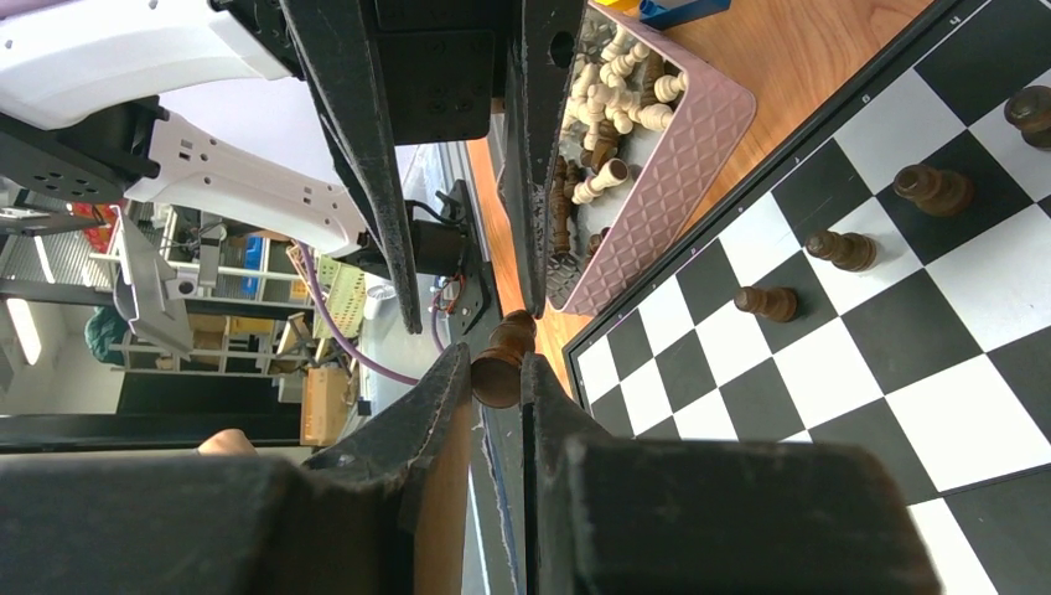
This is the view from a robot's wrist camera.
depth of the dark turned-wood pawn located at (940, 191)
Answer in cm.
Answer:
17.8 centimetres or so.
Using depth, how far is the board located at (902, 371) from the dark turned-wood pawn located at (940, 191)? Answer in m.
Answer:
They're about 0.066 metres apart.
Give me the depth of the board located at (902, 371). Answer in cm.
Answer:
Around 19.5 centimetres.
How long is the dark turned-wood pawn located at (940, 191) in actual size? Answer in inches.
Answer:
I'd guess 1.1 inches.
